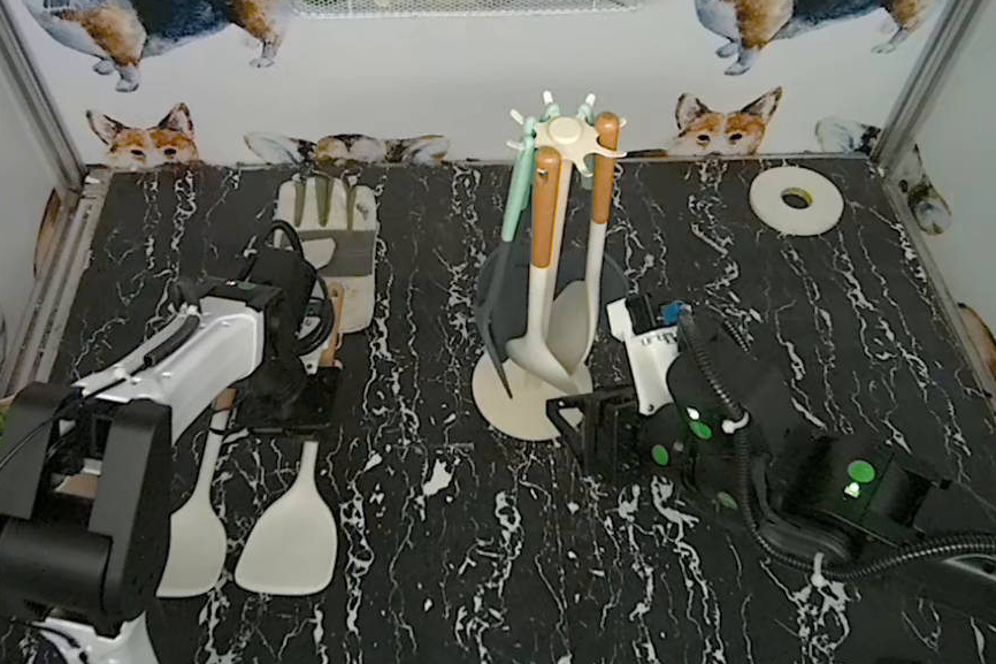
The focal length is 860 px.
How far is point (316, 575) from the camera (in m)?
0.812
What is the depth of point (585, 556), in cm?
88.3
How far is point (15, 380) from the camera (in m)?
1.063
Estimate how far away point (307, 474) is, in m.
0.897
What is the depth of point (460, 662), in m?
0.819
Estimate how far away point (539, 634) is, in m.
0.832
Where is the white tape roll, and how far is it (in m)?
(824, 212), 1.182 m
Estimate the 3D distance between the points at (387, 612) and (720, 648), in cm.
32.4
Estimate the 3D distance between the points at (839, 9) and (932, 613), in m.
0.710
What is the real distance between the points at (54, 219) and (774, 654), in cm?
105.9
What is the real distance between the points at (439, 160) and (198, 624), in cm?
69.1
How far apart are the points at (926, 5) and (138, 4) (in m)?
0.987
